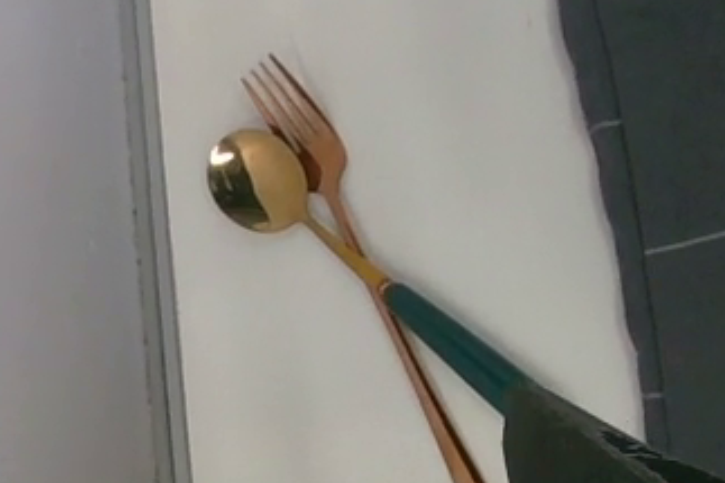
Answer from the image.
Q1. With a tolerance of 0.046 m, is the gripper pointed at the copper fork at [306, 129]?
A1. No.

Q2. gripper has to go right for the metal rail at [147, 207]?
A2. No.

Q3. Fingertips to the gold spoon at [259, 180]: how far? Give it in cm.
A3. 21.3 cm.

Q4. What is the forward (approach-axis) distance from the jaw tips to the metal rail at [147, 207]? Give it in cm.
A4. 26.1 cm.

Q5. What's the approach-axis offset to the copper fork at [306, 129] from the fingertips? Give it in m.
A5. 0.205 m.

